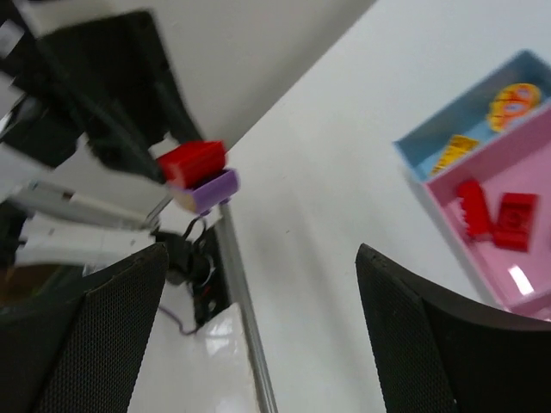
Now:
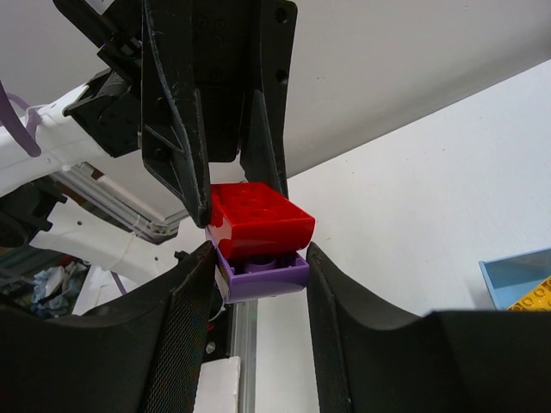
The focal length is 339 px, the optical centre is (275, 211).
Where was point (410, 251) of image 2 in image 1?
[350, 161]
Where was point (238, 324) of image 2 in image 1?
[231, 277]
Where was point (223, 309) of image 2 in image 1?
[213, 269]
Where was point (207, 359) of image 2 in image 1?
[214, 314]
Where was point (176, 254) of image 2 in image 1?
[152, 232]
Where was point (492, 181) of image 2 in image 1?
[402, 76]
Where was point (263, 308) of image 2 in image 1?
[247, 257]
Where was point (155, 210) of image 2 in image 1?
[136, 212]
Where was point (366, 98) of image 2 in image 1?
[280, 42]
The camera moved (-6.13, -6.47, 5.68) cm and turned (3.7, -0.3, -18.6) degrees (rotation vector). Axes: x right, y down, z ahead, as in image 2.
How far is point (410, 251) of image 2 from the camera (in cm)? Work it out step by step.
In image 1: (350, 161)
Lens distortion: small
With the camera's turn undone = (350, 161) rotated by (-3.7, 0.3, 18.6) degrees = (360, 209)
Shift in x = 360 − 410 = -50 px
Pixels from centre = 360 − 275 = 85 px
Depth = (focal length × move right − pixels from centre × move ahead) ÷ shift = (339 × (-6.13) − 85 × 5.68) ÷ (-50) = (-2078.07 − 482.8) ÷ (-50) = -2560.87 ÷ (-50) = 51.2 cm
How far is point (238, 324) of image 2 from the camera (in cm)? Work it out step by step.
In image 1: (231, 277)
Lens distortion: small
With the camera's turn undone = (231, 277) rotated by (-3.7, 0.3, 18.6) degrees = (210, 282)
Shift in y = 282 − 324 = -42 px
Pixels from centre = 282 − 211 = 71 px
Depth = (focal length × move down − pixels from centre × move ahead) ÷ shift = (339 × (-6.47) − 71 × 5.68) ÷ (-42) = (-2193.33 − 403.28) ÷ (-42) = -2596.61 ÷ (-42) = 61.8 cm
